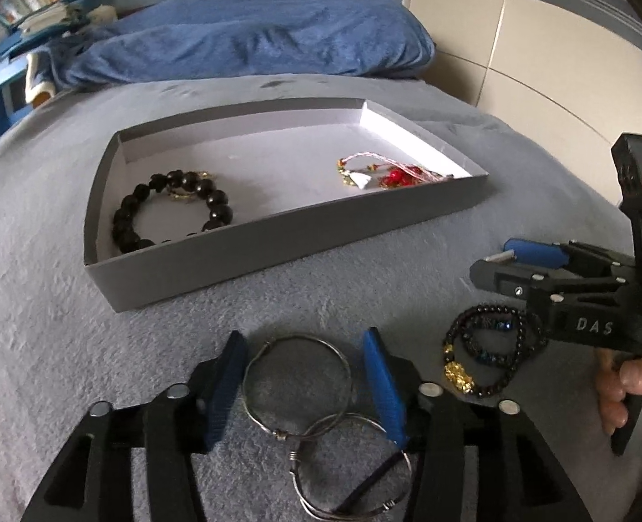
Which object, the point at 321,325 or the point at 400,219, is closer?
the point at 321,325

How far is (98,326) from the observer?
0.350 feet

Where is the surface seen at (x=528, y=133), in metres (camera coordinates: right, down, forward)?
(0.980, -0.600, 0.943)

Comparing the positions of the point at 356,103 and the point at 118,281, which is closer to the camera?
the point at 118,281

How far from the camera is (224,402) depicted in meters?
0.08

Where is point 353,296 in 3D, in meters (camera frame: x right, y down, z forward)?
(0.017, 0.018, 0.144)

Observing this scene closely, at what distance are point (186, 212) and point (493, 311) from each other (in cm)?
20.7

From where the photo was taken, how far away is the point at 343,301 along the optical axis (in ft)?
0.46

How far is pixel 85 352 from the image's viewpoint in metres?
0.10

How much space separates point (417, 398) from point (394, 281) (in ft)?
0.29

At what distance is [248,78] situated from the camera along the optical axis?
0.54 meters

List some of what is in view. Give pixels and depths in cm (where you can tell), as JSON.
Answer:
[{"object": "grey tray", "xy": [286, 240], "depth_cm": 13.8}, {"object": "silver bangle", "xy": [299, 384]}, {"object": "black bead bracelet", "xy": [173, 213]}]

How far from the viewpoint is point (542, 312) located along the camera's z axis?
0.370 ft

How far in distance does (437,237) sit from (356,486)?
0.543 ft

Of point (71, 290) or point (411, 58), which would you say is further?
point (411, 58)

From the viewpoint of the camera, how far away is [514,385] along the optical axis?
0.373ft

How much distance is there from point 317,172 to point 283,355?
0.16m

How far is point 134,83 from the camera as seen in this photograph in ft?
1.78
